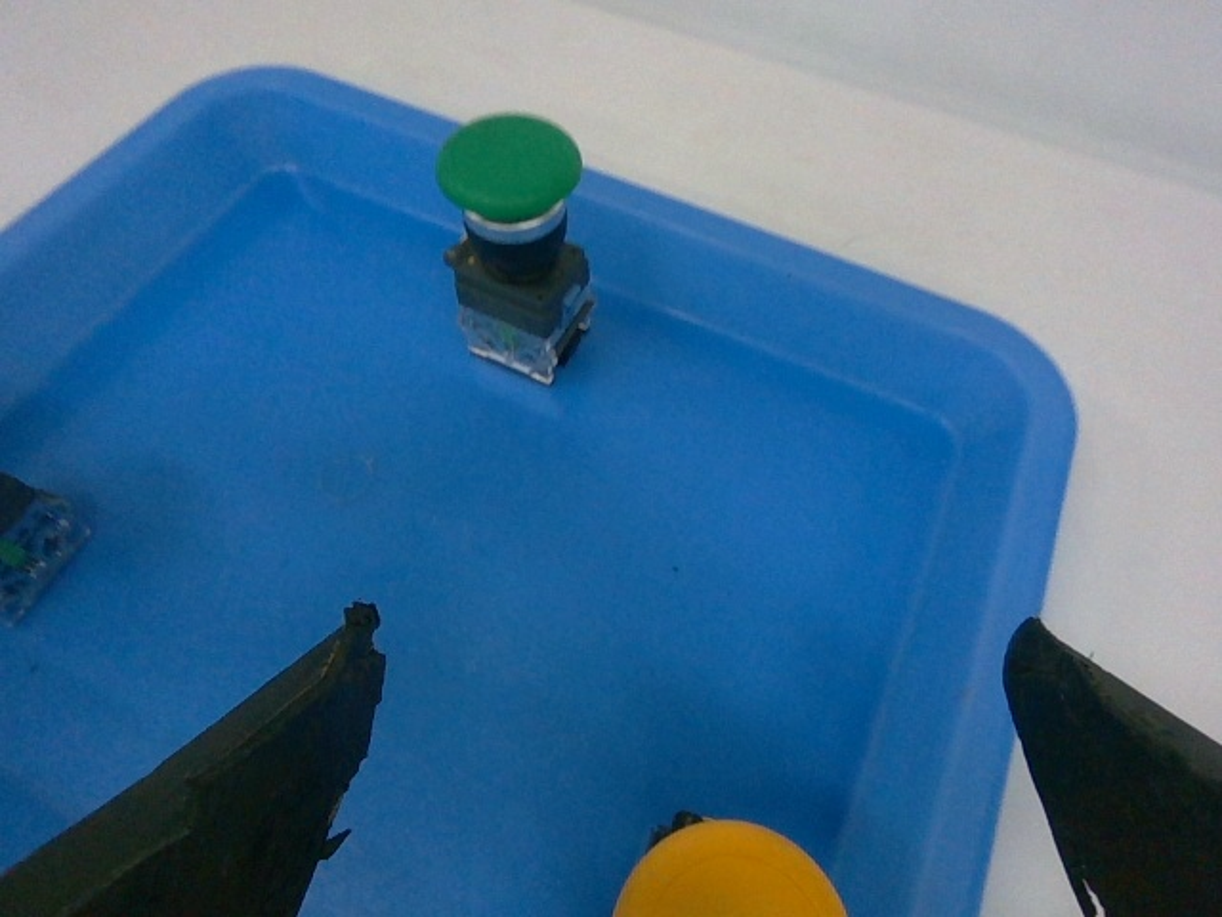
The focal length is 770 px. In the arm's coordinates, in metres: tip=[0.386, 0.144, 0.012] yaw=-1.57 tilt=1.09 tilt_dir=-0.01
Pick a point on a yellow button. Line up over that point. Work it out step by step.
Yellow button: pixel (730, 870)
Where the gripper would land: (651, 798)
Error right in the picture ~ 0.008 m
Error up in the picture ~ -0.023 m
Picture right, in the arm's axes = (cos(yaw), sin(yaw)) = (cos(-1.57), sin(-1.57)) = (0.001, -1.000)
Picture up, in the arm's axes = (-sin(yaw), cos(yaw)) = (1.000, 0.001)
Move = error right * picture right + error up * picture up = 0.008 * (0.001, -1.000) + (-0.023) * (1.000, 0.001) = (-0.023, -0.008) m
New position = tip + move = (0.386, 0.144) + (-0.023, -0.008) = (0.363, 0.136) m
Distance to move = sqrt((-0.023)**2 + (-0.008)**2) = 0.024 m
Lined up already (within 0.02 m)? 0.024 >= 0.02, so no
